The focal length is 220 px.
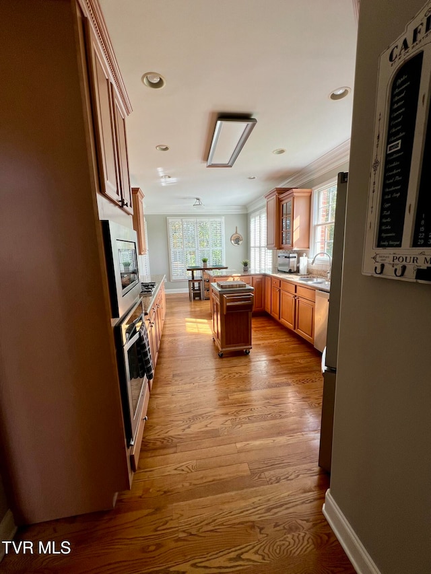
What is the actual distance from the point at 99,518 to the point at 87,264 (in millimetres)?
1411

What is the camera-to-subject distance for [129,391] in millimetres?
1289

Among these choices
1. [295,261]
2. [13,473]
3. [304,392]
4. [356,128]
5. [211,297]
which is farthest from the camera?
[295,261]

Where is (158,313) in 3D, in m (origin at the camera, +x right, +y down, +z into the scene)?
(-0.83, 0.39, 3.25)

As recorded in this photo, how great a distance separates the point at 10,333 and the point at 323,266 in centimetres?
395

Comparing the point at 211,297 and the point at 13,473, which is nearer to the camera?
the point at 13,473

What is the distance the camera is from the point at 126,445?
129 cm

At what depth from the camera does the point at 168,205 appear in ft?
22.5

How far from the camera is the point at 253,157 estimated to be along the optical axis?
11.2 feet

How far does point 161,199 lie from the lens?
606 centimetres

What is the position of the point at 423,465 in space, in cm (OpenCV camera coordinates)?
(66, 57, 72)

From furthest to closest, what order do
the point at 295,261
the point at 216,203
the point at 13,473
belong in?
the point at 216,203 → the point at 295,261 → the point at 13,473

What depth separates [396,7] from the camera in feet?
2.37

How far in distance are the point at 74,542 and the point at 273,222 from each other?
15.6 ft

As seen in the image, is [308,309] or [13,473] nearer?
[13,473]

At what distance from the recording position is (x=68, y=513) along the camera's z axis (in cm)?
123

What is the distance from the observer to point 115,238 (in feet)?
3.77

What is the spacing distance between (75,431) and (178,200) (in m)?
6.08

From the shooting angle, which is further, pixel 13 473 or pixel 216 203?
pixel 216 203

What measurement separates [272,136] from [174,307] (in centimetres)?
412

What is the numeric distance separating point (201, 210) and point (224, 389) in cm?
609

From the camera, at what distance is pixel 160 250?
7.20 metres

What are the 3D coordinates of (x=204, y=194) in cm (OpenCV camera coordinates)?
(-29, -239, 581)
